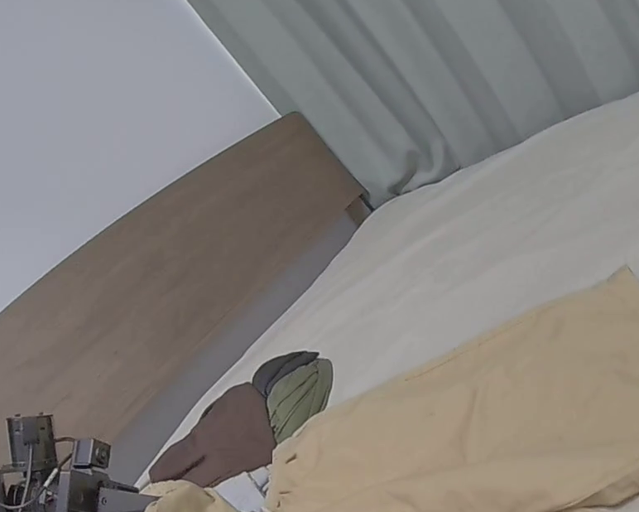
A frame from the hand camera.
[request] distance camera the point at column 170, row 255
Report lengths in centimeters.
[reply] 118.2 cm
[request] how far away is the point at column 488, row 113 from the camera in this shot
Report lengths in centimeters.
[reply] 118.1 cm
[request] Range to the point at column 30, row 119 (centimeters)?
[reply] 113.9 cm
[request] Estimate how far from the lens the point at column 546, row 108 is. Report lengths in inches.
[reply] 41.9 in
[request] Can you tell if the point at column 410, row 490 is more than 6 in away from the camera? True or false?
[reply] true
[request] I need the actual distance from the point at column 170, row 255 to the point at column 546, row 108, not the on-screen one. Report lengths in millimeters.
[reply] 1109 mm
